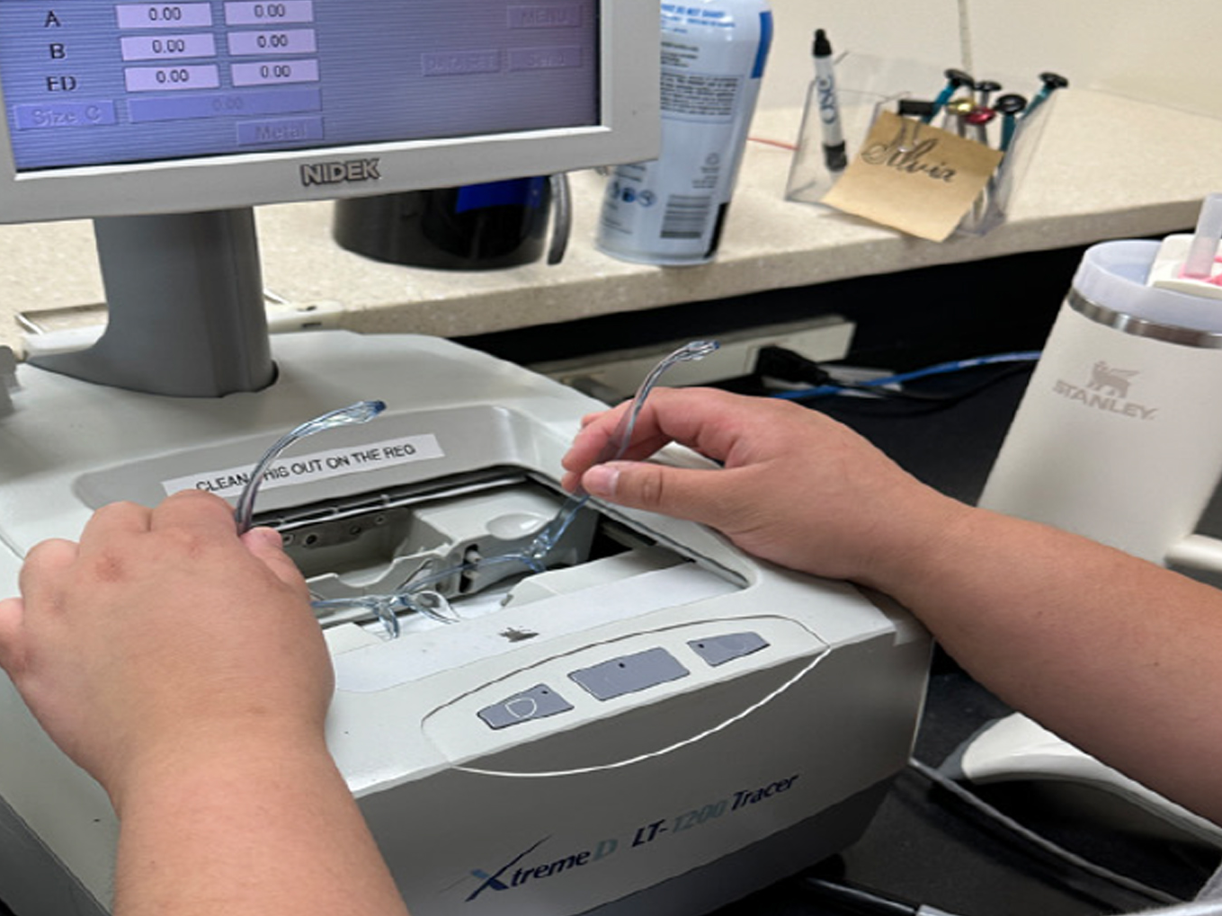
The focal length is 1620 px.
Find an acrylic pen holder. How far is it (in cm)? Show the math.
Position in the image: (909, 99)
Edges: (806, 120), (1040, 137)
Span in the image = sqrt((1040 - 806)^2 + (137 - 120)^2) = 235 px
Physical span ≈ 12.7 cm
Distance from the camera = focal length * physical span / span in the image = 1620 * 12.7 / 235 = 87.5 cm
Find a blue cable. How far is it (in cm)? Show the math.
Position in the image: (909, 375)
Edges: (774, 395), (1040, 354)
Span in the image = sqrt((1040 - 774)^2 + (395 - 354)^2) = 269 px
Physical span ≈ 14.4 cm
Distance from the camera = focal length * physical span / span in the image = 1620 * 14.4 / 269 = 86.7 cm
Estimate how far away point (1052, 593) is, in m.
0.511
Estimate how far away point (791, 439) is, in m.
0.528
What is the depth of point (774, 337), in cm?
87.0
